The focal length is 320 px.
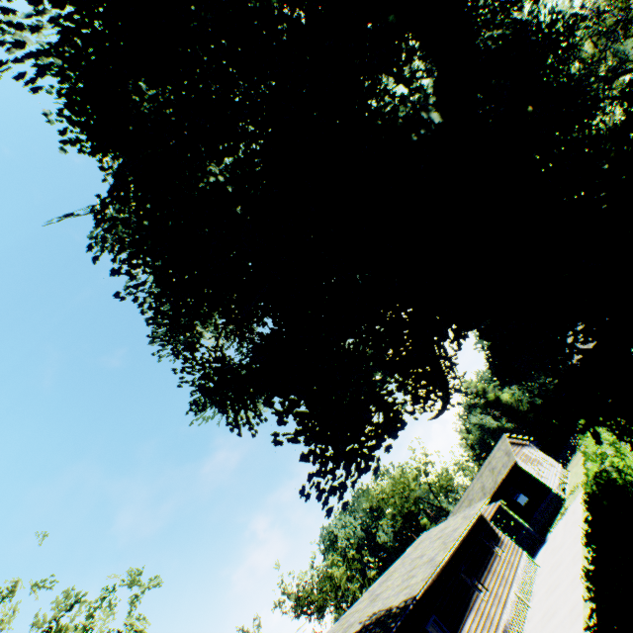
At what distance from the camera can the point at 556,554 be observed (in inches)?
793

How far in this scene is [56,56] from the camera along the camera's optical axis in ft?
32.0

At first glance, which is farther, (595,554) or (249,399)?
(249,399)

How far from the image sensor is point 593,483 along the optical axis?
1085cm

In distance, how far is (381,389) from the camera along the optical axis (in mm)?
14547

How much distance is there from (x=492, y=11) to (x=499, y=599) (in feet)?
91.3

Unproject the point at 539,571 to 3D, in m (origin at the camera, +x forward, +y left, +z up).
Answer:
(21.22, -14.95, -17.07)

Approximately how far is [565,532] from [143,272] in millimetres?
30161

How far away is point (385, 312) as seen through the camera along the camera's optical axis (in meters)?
11.3

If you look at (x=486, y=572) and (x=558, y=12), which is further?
(x=486, y=572)

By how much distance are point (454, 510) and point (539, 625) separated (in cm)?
2408

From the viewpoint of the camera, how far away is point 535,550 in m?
26.2

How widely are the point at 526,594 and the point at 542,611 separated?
577cm

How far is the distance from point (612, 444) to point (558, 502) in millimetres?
18769

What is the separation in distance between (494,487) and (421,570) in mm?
18117

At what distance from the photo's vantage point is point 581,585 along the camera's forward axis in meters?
13.9

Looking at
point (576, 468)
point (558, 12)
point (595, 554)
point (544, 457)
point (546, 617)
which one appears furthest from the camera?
point (544, 457)

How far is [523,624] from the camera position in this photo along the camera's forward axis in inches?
663

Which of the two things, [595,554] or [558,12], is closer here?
[595,554]

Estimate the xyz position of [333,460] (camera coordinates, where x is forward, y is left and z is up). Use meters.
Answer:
(13.83, -0.76, -6.29)

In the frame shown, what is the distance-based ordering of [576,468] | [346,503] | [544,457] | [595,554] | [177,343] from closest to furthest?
[595,554], [346,503], [177,343], [576,468], [544,457]

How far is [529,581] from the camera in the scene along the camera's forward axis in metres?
21.9

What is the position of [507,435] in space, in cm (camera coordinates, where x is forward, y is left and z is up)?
(3603, -2179, -1357)
